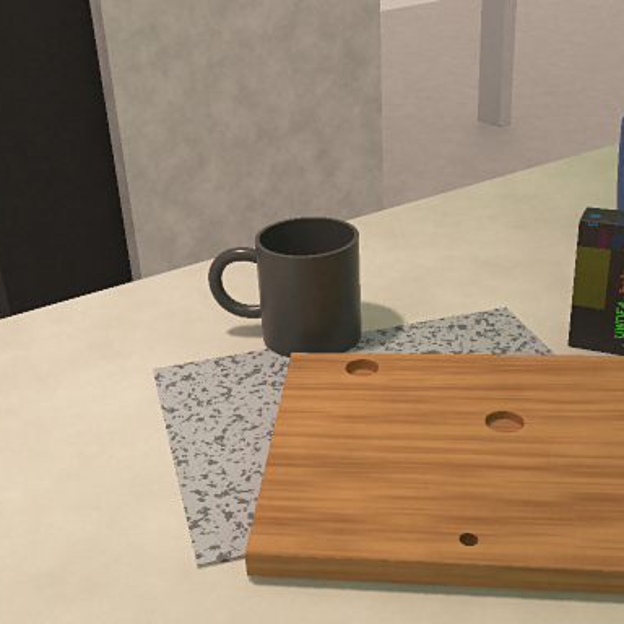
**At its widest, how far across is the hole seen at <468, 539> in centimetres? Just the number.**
1

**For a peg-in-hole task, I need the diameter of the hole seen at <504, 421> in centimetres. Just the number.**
2

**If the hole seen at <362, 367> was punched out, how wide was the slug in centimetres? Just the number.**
2

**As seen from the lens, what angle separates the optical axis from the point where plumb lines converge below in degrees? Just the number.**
62

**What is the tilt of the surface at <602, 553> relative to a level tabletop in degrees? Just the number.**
0

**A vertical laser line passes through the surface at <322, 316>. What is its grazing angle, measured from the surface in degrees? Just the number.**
0

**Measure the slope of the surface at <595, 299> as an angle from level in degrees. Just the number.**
90

